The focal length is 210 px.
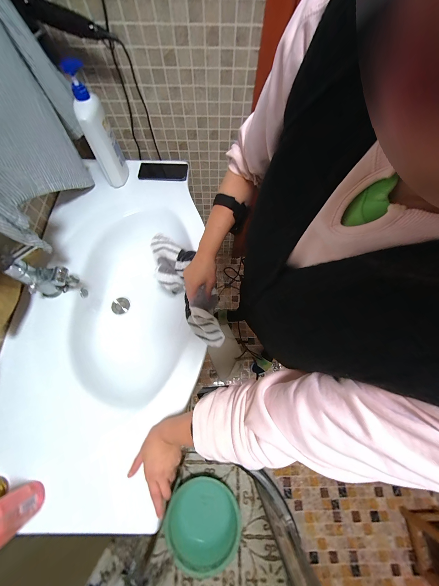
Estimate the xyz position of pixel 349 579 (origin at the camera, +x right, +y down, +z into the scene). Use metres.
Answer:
(0.698, 1.541, 1.105)

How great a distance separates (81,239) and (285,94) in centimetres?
65.8

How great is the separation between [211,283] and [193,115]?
0.670 metres

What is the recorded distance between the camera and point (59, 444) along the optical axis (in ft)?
1.583

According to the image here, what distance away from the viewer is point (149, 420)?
0.468 m

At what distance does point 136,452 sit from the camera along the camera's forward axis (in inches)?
18.13

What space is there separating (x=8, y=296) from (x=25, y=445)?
0.336 metres

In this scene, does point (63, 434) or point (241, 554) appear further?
point (241, 554)

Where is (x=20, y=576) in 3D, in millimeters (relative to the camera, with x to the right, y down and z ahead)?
(-487, 692, 502)

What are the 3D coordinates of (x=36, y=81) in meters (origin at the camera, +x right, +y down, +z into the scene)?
(-0.433, -0.501, 0.488)

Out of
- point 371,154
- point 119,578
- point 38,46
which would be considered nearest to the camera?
point 371,154

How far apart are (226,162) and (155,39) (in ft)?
1.364

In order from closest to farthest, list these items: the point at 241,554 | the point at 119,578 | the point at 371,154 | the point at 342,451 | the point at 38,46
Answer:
the point at 371,154, the point at 342,451, the point at 119,578, the point at 38,46, the point at 241,554

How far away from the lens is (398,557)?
1146mm

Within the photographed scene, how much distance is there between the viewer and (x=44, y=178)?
55.8 cm

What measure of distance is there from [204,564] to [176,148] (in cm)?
193.5

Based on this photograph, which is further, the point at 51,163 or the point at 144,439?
the point at 51,163

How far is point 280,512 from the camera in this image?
1.070m

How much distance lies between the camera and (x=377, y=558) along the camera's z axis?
1.153 m

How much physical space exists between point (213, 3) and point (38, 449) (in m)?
1.161

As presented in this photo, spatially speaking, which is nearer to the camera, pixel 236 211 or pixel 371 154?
pixel 371 154

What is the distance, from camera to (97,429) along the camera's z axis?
0.517 metres

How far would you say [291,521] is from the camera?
1.051m
